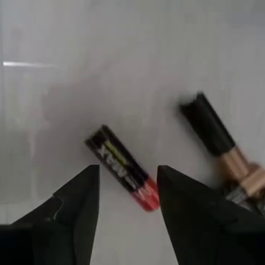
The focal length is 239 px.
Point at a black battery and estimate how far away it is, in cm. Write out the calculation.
Pixel: (124, 169)
Edges: (116, 178), (135, 162)
Size in the image = √((135 - 116)² + (178 - 162)²) = 25 px
Real size ≈ 1.2 cm
Depth = focal length · real size / size in the image = 239 · 1.2 / 25 = 11.5 cm
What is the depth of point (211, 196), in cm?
7.2
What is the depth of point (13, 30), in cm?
11.5
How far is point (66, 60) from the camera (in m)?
0.12
